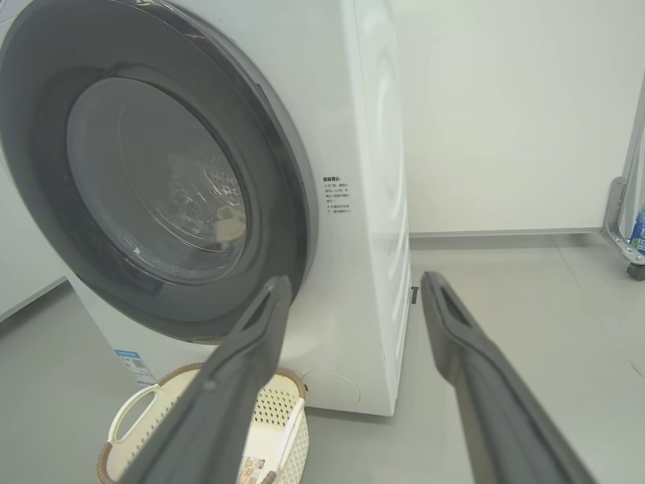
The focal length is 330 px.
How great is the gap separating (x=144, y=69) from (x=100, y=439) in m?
0.723

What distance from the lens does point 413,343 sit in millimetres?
751

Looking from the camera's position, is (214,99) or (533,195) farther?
(533,195)

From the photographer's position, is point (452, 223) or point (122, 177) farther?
point (452, 223)

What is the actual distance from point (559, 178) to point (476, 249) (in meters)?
0.326

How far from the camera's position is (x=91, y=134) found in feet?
1.632

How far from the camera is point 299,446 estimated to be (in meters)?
0.495

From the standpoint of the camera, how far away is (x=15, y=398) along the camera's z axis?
0.870 meters

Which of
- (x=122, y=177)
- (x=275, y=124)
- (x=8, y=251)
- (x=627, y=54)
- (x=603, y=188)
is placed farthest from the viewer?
(x=8, y=251)

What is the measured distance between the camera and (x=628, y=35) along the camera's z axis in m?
0.698

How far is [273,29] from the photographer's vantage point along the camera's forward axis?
0.329 metres

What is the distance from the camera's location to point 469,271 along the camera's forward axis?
97.0 centimetres

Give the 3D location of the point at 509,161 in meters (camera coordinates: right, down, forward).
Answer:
(0.543, -0.234, 0.910)

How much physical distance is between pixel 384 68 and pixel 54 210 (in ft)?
1.763

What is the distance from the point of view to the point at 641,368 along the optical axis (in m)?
0.569

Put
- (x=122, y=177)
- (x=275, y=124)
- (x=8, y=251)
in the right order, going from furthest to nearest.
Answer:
1. (x=8, y=251)
2. (x=122, y=177)
3. (x=275, y=124)

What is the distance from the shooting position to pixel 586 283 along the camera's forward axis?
0.817 meters

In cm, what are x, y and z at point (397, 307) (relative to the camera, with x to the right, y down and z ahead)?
(14.0, 12.2, 61.0)

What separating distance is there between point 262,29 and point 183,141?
0.744 feet

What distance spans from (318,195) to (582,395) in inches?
23.97

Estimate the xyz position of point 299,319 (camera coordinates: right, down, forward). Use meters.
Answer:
(-0.034, 0.119, 0.516)

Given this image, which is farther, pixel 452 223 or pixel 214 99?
pixel 452 223

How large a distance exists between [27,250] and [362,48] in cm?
138.9
